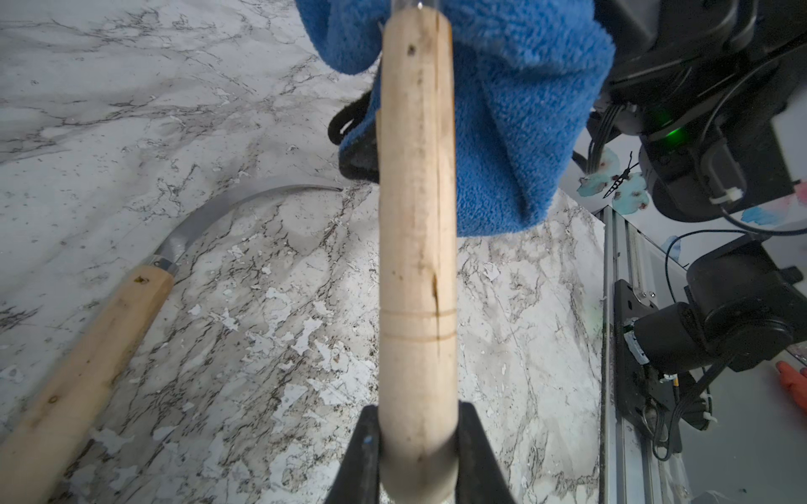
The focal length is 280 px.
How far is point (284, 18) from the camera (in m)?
0.427
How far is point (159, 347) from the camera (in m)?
0.165
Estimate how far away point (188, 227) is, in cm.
20.5
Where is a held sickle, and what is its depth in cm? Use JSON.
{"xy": [417, 219], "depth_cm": 6.6}
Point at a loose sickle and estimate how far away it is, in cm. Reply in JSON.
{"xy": [87, 340], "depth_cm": 13.9}
